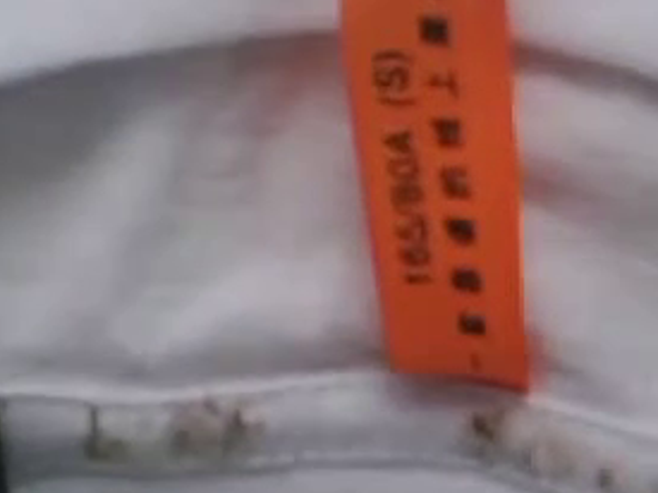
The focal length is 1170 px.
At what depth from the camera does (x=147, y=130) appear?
0.384ft

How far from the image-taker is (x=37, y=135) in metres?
0.118

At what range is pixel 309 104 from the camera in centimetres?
11.4

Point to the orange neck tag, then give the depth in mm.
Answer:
(441,142), 109 mm

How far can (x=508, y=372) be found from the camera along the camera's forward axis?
119mm

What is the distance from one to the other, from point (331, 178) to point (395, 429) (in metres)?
0.028

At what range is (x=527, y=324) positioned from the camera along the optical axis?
11.9cm

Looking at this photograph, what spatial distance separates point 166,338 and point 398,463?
0.027 meters

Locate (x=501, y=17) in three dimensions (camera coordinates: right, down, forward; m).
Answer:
(0.016, -0.021, 0.104)

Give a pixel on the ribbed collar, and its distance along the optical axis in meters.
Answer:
[472, 446], 0.125 meters

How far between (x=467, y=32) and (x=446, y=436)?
0.143 ft

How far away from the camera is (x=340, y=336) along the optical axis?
121mm

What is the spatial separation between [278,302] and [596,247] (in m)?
0.033

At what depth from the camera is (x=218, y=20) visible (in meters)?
0.109

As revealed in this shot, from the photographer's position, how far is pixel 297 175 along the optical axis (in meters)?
0.117

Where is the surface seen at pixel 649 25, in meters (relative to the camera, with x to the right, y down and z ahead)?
(0.030, -0.021, 0.108)
